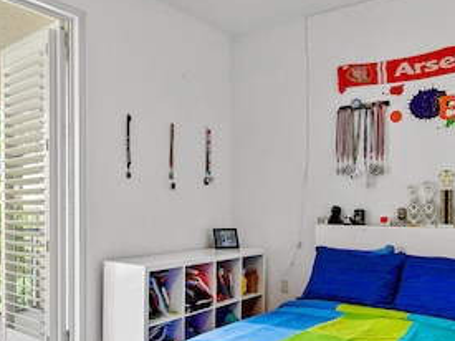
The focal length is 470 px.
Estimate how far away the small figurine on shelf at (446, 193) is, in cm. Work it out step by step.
Edges: (447, 168), (445, 225)
True span ≈ 39.1 cm
Span in pixels = √((447 − 445)² + (225 − 168)²) = 57 px
Distance from the camera = focal length × true span / span in pixels = 470 × 39.1 / 57 = 322.4 cm
